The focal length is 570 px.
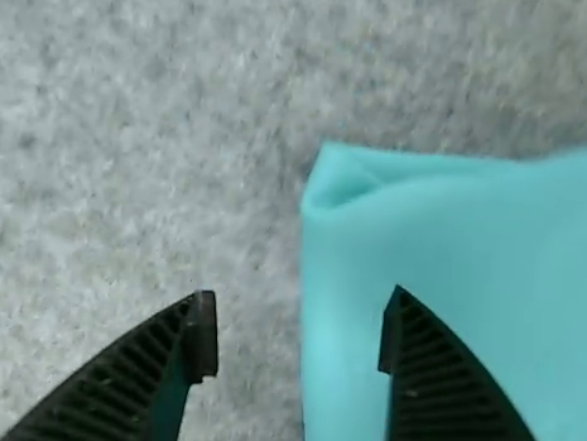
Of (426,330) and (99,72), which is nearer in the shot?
(426,330)

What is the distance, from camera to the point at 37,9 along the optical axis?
5.18 inches

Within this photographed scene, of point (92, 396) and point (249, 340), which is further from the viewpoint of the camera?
point (249, 340)

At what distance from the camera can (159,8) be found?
0.446 feet

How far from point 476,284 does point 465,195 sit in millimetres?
26

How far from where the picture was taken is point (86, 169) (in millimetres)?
145

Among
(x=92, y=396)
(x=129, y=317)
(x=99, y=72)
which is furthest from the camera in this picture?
(x=129, y=317)

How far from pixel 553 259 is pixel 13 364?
0.15 metres

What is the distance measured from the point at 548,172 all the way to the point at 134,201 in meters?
0.11

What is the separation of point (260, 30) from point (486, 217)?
0.249 ft

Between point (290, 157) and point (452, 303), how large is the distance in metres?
0.06

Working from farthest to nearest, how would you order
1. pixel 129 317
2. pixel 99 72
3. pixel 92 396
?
pixel 129 317
pixel 99 72
pixel 92 396

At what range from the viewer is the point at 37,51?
0.442 ft

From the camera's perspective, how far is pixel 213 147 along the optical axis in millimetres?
148

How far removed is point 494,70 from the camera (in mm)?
153

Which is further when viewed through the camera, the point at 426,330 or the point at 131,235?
the point at 131,235

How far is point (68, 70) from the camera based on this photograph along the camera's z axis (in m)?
0.14

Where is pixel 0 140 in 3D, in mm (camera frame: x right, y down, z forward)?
(-74, -20, 140)

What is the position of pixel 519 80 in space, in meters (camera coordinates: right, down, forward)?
(0.058, -0.036, 0.155)

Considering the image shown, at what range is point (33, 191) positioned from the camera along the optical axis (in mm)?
145

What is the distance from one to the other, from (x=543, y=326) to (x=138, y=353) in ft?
0.39

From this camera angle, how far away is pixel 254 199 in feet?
0.51

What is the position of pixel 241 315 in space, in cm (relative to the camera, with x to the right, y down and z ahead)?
(-1.5, 2.7, 16.5)
